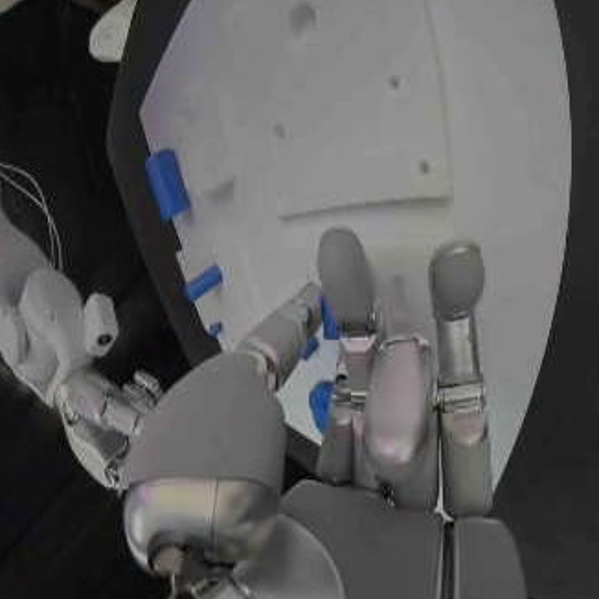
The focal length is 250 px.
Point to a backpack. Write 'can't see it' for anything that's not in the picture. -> can't see it
